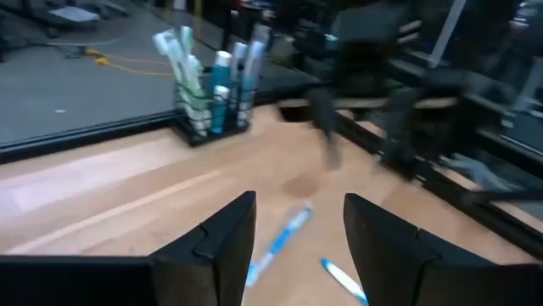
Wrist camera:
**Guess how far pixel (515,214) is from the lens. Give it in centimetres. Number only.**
61.3

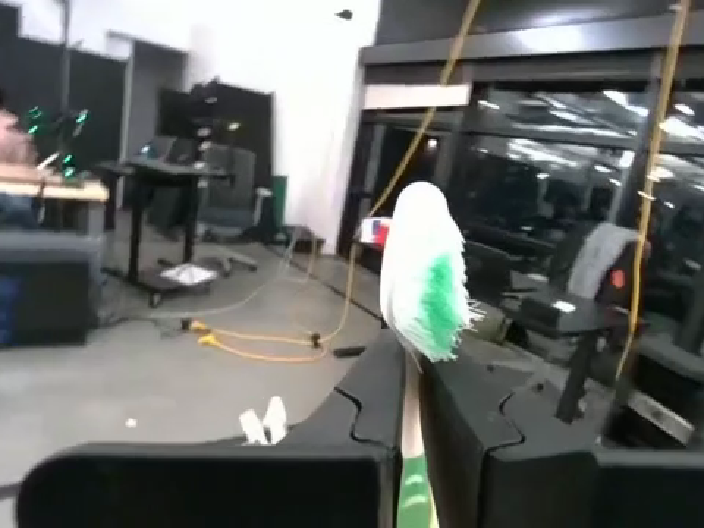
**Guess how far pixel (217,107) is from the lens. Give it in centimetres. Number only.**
344.1

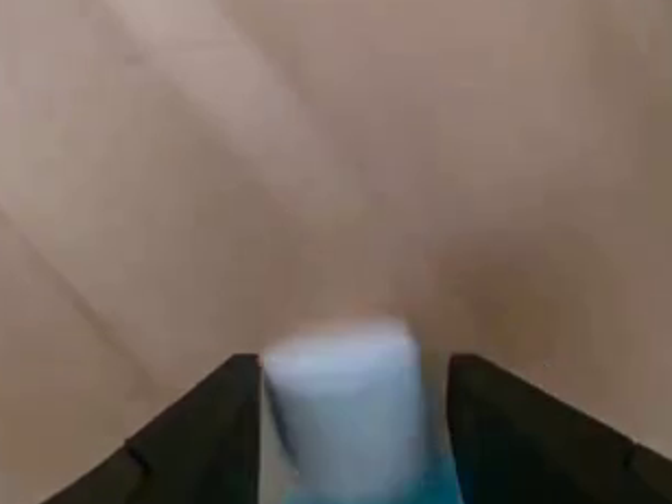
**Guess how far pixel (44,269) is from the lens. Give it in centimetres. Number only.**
11.1

